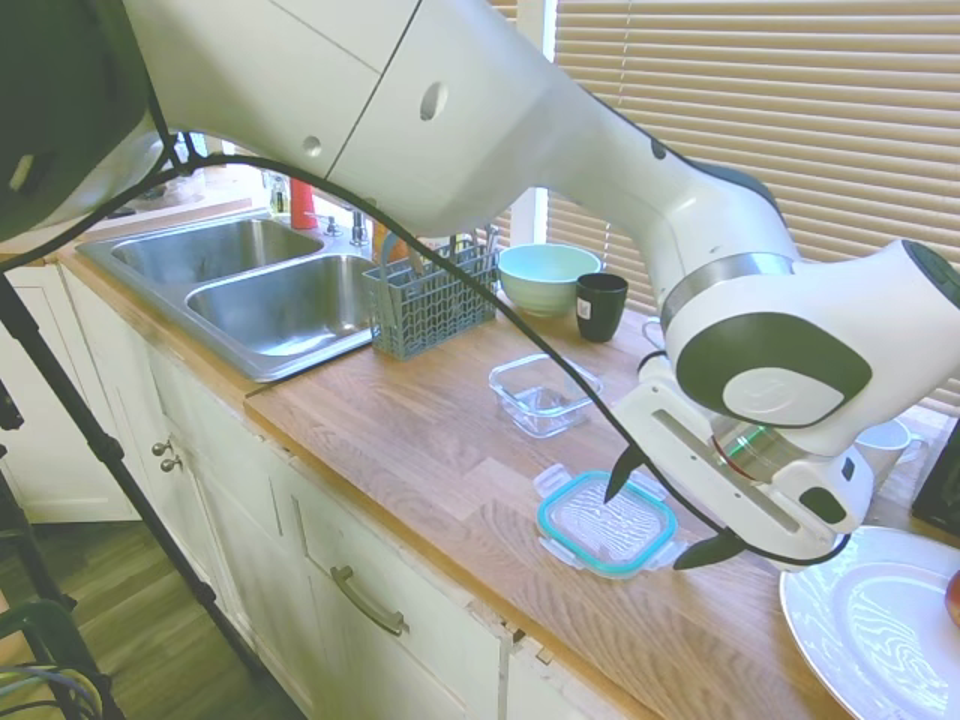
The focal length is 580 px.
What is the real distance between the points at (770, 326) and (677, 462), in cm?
21.0
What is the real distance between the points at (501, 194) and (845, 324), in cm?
20.6
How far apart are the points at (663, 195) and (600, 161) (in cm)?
5.6
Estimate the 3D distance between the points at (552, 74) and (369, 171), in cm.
9.5
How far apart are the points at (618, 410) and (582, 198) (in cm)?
20.5
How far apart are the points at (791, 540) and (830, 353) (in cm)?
20.7
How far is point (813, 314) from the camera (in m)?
0.314
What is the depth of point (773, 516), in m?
0.455
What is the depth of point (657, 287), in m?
0.385
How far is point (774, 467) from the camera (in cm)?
41.0
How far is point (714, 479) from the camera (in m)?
0.475
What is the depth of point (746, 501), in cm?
46.5
